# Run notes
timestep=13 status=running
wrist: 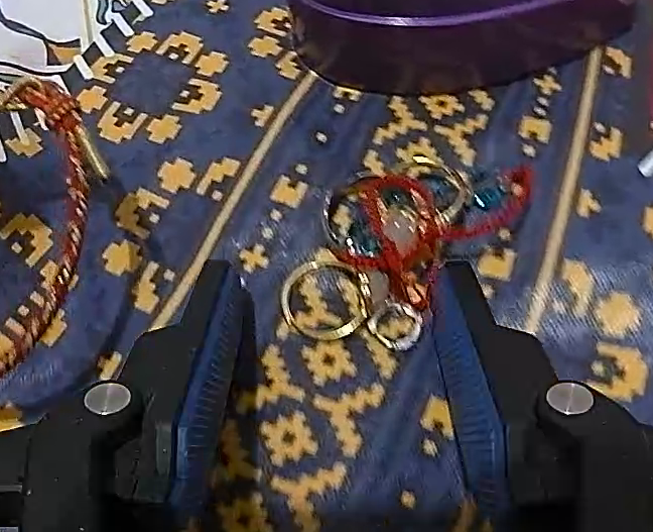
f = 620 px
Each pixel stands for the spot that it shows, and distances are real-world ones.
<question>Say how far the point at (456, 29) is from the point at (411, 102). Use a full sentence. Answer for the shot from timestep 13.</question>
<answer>The distance from the point at (456, 29) to the point at (411, 102) is 2.4 cm.</answer>
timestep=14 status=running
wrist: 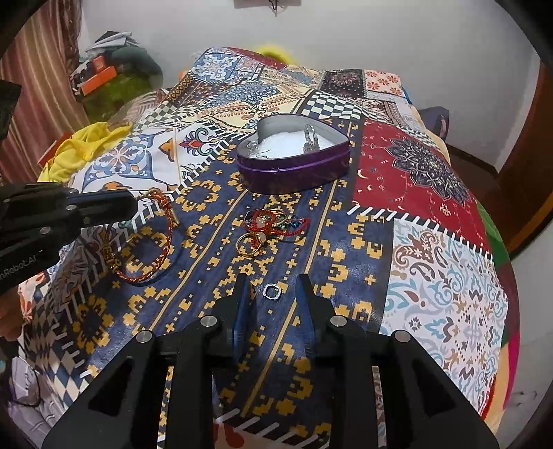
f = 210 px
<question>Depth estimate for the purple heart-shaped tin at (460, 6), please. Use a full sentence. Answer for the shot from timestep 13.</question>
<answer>From the lens, the purple heart-shaped tin at (460, 6) is about 13.1 cm away.</answer>
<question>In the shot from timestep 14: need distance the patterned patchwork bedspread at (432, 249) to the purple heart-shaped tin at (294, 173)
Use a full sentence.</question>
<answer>A string stretched from the patterned patchwork bedspread at (432, 249) to the purple heart-shaped tin at (294, 173) would measure 12.0 cm.</answer>
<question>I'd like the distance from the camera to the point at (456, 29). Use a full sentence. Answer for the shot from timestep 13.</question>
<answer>The point at (456, 29) has a depth from the camera of 13.5 cm.</answer>
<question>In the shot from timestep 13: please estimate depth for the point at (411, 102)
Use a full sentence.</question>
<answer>The range from the camera to the point at (411, 102) is 15.4 cm.</answer>
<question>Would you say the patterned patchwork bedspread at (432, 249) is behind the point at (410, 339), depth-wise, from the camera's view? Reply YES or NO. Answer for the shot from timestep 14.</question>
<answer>YES</answer>
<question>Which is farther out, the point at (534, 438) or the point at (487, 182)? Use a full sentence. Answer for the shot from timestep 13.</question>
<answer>Checking the point at (534, 438) against the point at (487, 182), the farther from the camera turns out to be the point at (487, 182).</answer>
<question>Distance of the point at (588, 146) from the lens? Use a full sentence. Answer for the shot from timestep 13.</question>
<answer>The camera is separated from the point at (588, 146) by 13.9 cm.</answer>
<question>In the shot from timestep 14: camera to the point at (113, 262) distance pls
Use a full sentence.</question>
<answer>The point at (113, 262) sits 12.6 cm from the camera.</answer>
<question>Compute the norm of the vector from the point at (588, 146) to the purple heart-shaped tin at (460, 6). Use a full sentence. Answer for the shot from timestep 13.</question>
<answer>The point at (588, 146) and the purple heart-shaped tin at (460, 6) sit about 4.6 cm from each other.</answer>
